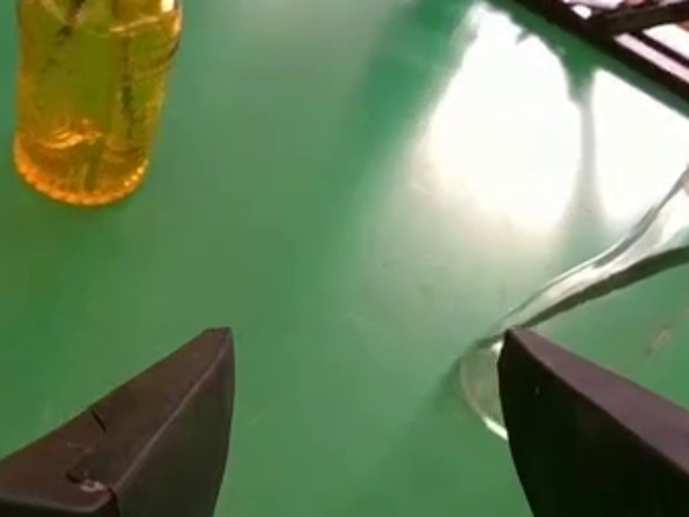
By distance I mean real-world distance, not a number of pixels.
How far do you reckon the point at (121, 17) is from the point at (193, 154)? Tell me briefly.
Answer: Best guess: 4.8 in.
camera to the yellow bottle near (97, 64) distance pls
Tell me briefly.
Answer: Roughly 10.3 in.
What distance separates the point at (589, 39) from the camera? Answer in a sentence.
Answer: That's 26.8 in.
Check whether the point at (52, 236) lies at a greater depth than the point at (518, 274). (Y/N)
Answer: N
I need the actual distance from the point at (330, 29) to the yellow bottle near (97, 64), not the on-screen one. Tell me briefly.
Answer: 11.1 in
